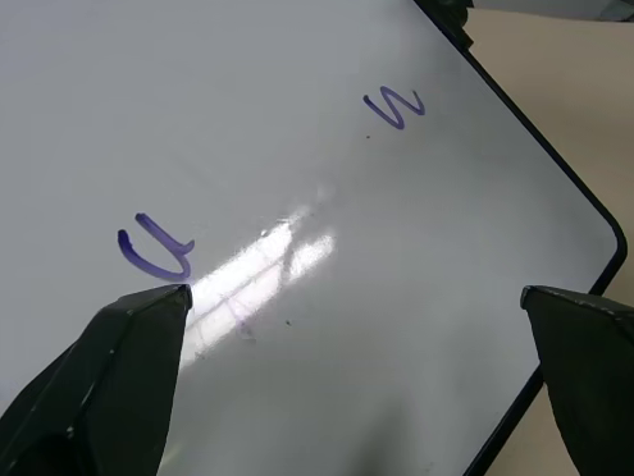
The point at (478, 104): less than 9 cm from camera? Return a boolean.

False

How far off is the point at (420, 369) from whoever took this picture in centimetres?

14.0 cm.

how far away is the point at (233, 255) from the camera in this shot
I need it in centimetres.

13.6 cm.

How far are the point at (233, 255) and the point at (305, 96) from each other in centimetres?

6.6 cm.

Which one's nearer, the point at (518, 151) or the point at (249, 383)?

The point at (249, 383).

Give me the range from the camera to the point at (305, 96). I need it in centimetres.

17.2 cm.

